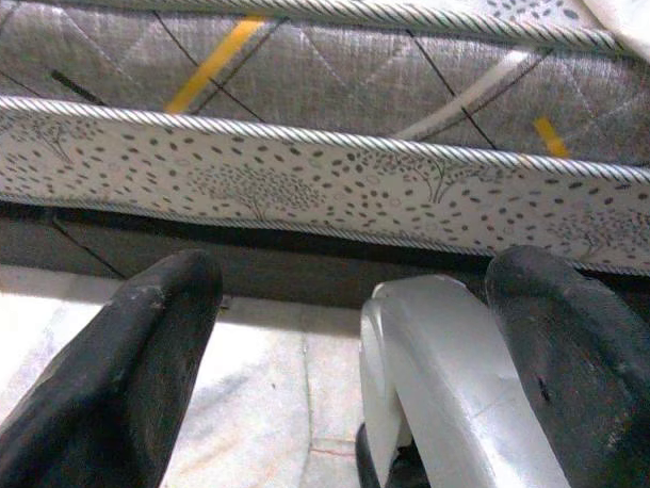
- Depth to the surface at (403, 394), please. Use centimeters. Round it. Don't use digits.
- Twenty-two centimetres.
- Estimate the distance that separates the surface at (374, 52) and the surface at (150, 282). Use centimeters. Round it. Don't use digits.
- Twenty centimetres.
- Does the surface at (150, 282) or the surface at (432, 159) sit farther from the camera?
- The surface at (432, 159).
- Which is nearest the camera out of the surface at (132, 313) and the surface at (330, 165)?
- The surface at (132, 313).
- Is the surface at (613, 70) out past 9 centimetres from the camera? Yes or no?
- Yes.
